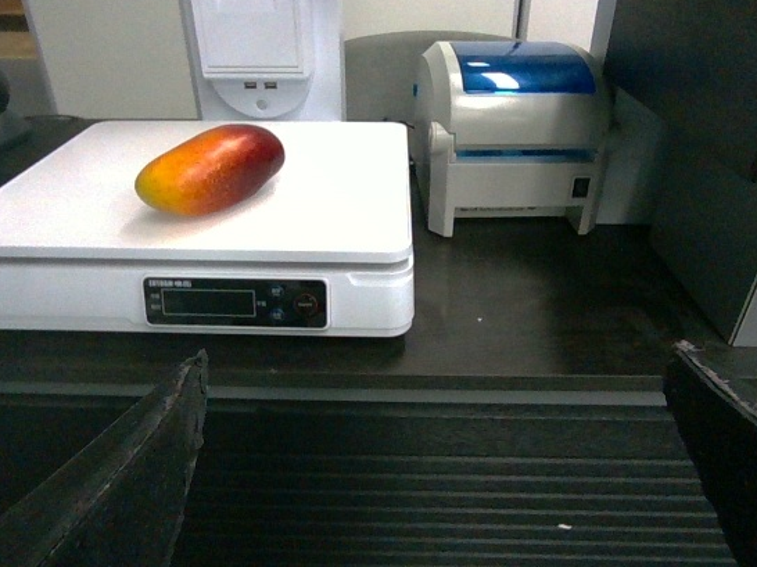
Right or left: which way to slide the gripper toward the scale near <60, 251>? Should be left.
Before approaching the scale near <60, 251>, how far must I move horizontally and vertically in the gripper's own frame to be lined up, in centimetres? The gripper should go 23.3 centimetres to the left and 12.8 centimetres down.
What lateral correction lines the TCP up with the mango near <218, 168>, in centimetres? 12.9 centimetres to the left or so.
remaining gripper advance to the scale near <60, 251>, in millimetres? About 255 millimetres, forward only.
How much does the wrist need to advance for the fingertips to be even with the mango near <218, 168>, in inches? Roughly 11.9 inches ahead of the tips.
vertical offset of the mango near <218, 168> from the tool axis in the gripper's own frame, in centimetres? It's 8.5 centimetres down.
